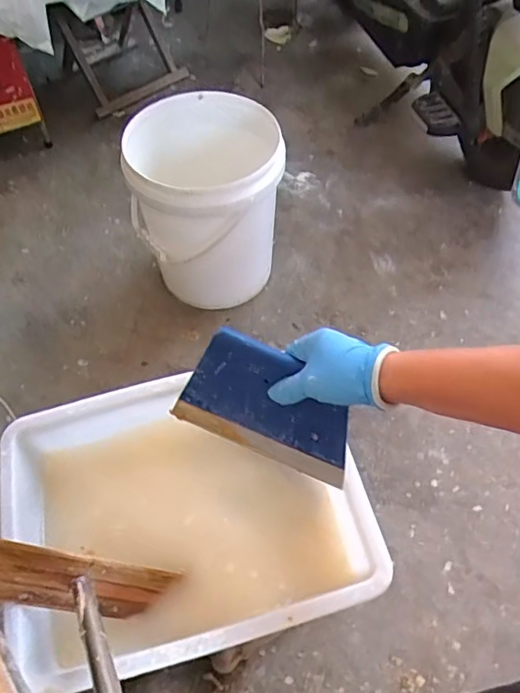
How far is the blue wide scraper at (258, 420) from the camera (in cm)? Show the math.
Edges: (183, 389), (345, 460)
Physical size ≈ 18.0 cm
Size in the image = sqrt((345 - 183)^2 + (460 - 389)^2) = 177 px
Focal length ≈ 550 px
Depth = focal length * physical size / size in the image = 550 * 18.0 / 177 = 55.9 cm
